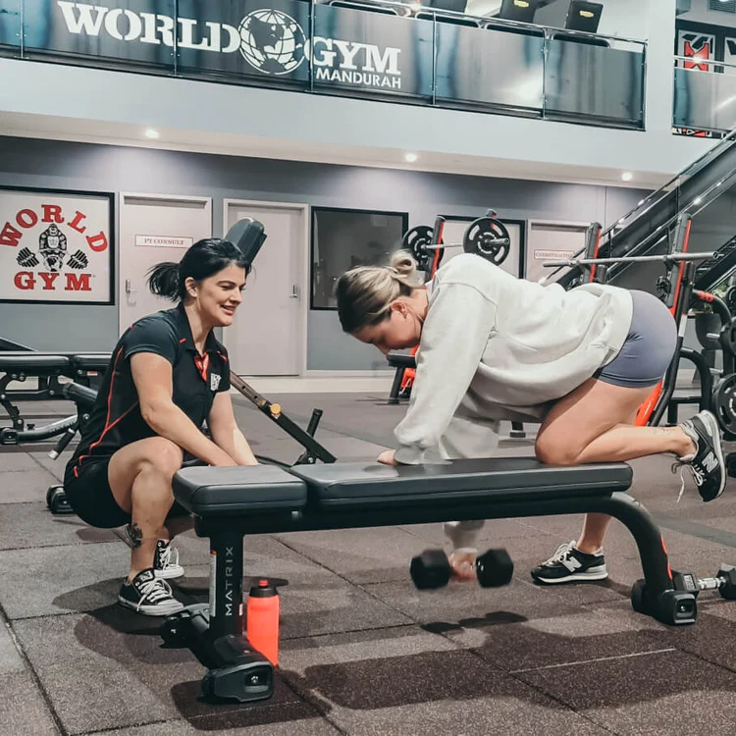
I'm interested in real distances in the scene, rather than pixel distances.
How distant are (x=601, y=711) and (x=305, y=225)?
833cm

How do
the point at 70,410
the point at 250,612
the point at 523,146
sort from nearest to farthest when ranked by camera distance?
the point at 250,612, the point at 70,410, the point at 523,146

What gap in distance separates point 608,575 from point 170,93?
669 cm

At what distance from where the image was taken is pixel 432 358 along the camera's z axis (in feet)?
6.59

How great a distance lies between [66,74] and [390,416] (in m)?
4.10

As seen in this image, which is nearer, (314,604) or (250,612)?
(250,612)

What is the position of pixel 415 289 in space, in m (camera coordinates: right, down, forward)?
(0.11, -0.19, 2.07)

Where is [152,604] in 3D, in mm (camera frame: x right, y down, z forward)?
(-559, 616, 2293)

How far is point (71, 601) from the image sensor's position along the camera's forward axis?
8.00 feet

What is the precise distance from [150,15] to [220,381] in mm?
6440

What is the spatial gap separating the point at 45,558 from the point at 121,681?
3.72 ft

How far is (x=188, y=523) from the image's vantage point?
8.14 feet

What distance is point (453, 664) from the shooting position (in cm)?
200

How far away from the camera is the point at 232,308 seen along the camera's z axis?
2400 mm

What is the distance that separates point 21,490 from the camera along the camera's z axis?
4039 mm

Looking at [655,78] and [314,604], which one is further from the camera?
[655,78]

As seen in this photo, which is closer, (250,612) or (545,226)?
(250,612)

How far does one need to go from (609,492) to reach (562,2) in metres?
11.9

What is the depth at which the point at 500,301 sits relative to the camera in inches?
82.0

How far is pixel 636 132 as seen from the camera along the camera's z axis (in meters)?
9.95

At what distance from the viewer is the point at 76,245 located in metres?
8.87

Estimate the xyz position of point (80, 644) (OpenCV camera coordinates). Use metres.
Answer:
(-0.68, 0.66, 2.10)

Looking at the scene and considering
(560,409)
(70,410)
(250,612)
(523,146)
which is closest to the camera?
(250,612)
